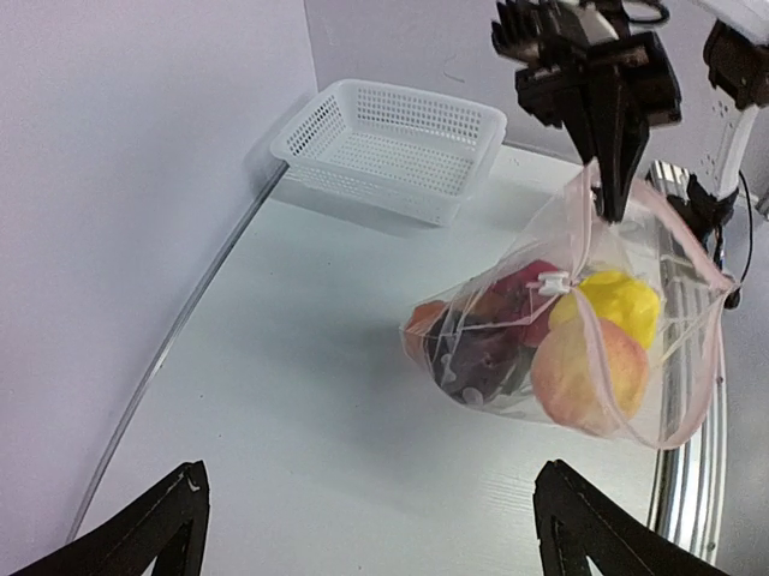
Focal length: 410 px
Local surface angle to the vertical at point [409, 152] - 88 degrees
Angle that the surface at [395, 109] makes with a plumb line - 7 degrees
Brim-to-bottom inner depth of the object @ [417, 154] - 10.0 centimetres
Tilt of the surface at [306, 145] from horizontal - 79 degrees
